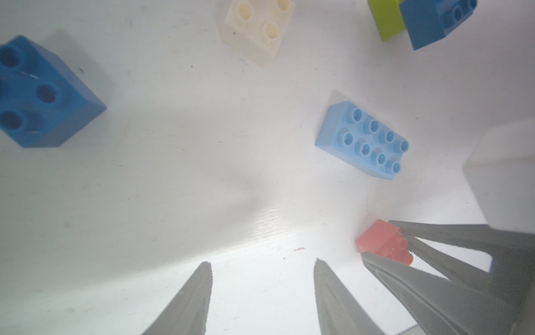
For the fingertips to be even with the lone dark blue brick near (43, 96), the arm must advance 22 millimeters.
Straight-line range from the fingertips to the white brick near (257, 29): 120 millimeters.
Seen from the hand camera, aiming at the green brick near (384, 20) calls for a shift up.
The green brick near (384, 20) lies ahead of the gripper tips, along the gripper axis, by 107 millimeters.
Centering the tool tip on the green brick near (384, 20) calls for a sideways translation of 89 millimeters to the right.
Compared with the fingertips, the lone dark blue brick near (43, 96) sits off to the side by 96 millimeters to the left.
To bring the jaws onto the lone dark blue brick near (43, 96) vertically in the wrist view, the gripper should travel 76 millimeters up.
